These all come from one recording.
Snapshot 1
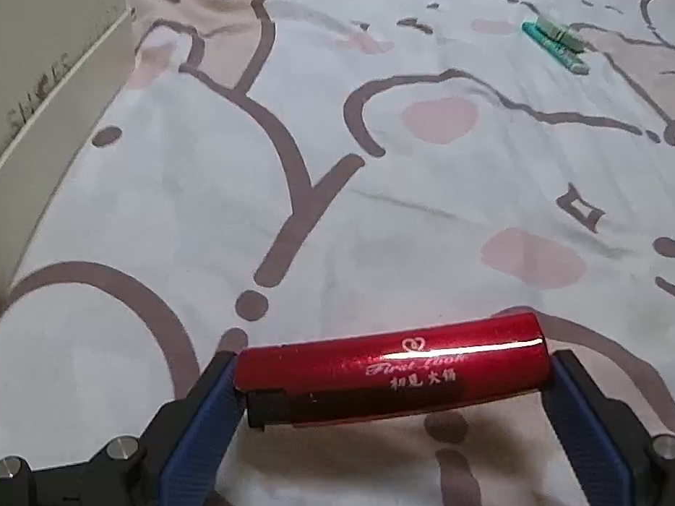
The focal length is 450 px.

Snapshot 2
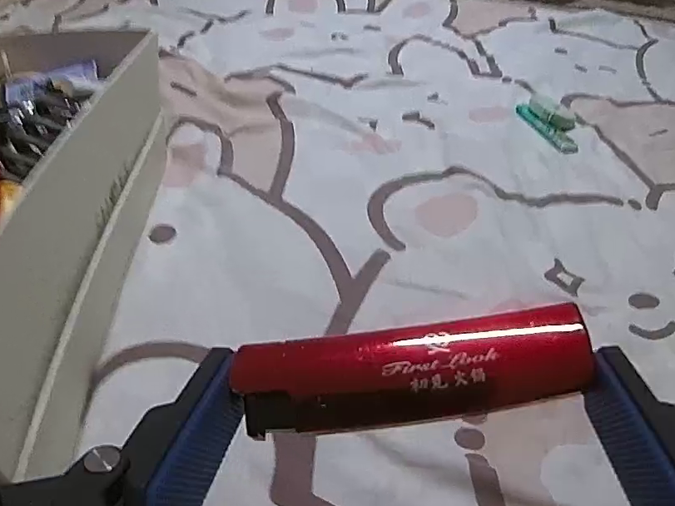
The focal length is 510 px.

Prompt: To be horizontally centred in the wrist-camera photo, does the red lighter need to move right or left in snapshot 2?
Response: left

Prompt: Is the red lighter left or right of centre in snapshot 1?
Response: right

